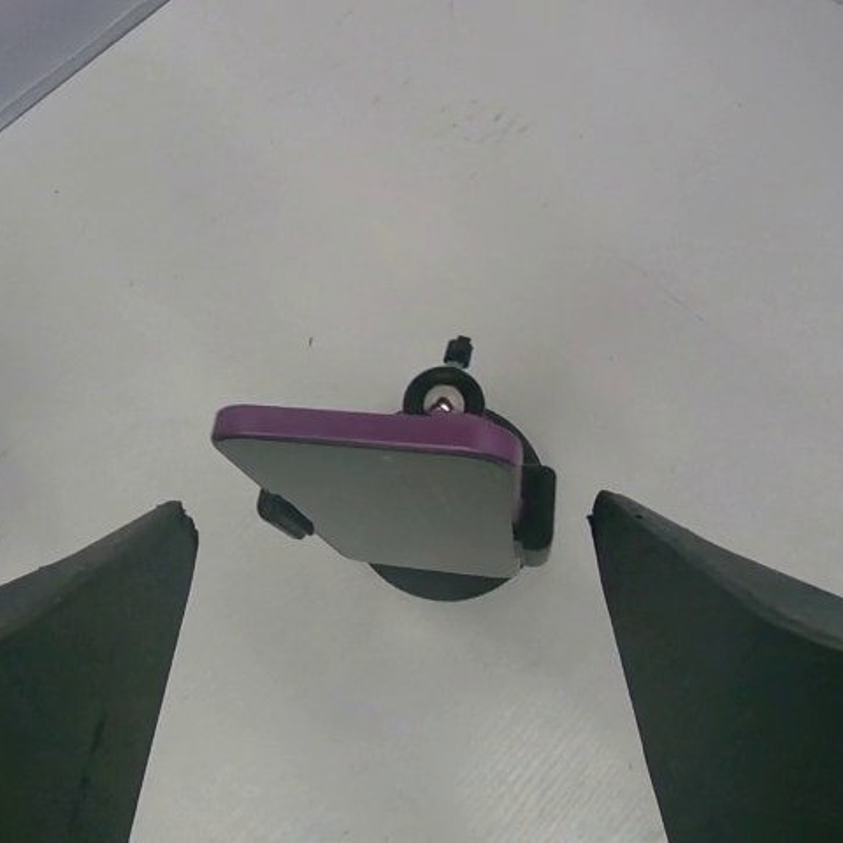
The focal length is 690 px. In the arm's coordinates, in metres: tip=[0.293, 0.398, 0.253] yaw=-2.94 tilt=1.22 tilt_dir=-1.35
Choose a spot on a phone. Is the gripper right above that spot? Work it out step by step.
Phone: at (394, 497)
Where the gripper would land: (430, 604)
Gap right in the image ≈ -0.003 m
Gap up in the image ≈ 0.015 m
Image right, in the arm's axes = (cos(yaw), sin(yaw)) = (cos(-2.94), sin(-2.94)) = (-0.980, -0.200)
Image up, in the arm's axes = (-sin(yaw), cos(yaw)) = (0.200, -0.980)
Move = gap right × image right + gap up × image up = -0.003 × (-0.980, -0.200) + 0.015 × (0.200, -0.980) = (0.006, -0.014) m
New position = tip + move = (0.293, 0.398) + (0.006, -0.014) = (0.299, 0.384) m
Distance to move = √(0.006² + (-0.014)²) = 0.015 m
Lined up (within 0.02 m)? 0.015 < 0.02, so yes
